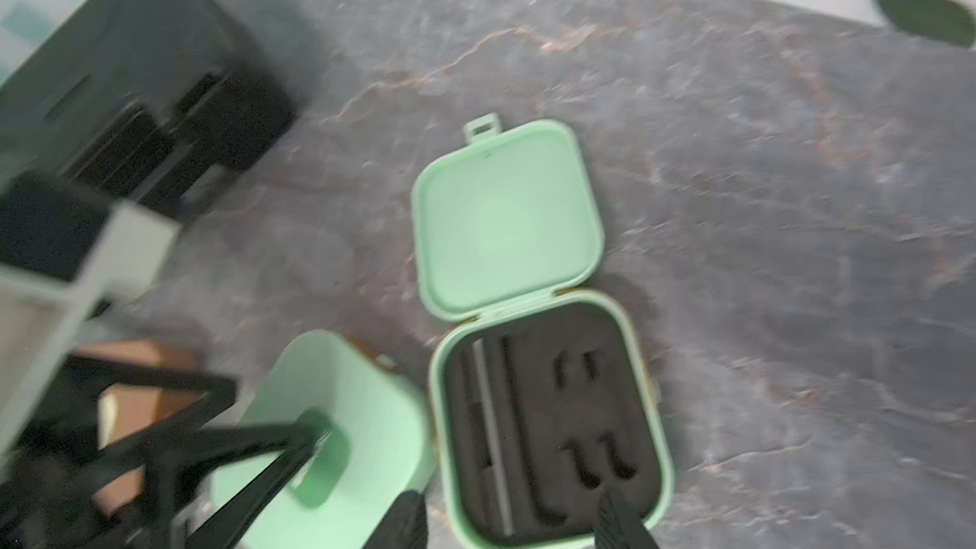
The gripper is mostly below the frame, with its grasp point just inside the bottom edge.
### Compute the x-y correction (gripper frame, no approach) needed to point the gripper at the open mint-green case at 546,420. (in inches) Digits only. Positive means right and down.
[0.6, 2.9]

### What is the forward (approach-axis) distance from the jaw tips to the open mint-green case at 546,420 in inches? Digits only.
4.3

